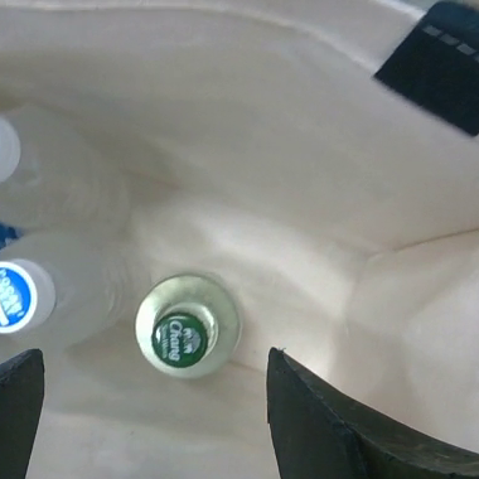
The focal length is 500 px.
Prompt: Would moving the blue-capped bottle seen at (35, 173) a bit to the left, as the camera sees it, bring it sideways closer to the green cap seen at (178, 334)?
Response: no

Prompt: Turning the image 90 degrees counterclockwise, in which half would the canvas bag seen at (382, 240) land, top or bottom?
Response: top

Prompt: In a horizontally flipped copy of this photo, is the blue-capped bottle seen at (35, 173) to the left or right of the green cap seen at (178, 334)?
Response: right

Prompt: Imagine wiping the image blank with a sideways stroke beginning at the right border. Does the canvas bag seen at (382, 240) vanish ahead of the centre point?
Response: yes

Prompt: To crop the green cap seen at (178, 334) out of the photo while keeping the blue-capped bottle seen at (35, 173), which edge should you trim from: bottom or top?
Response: bottom

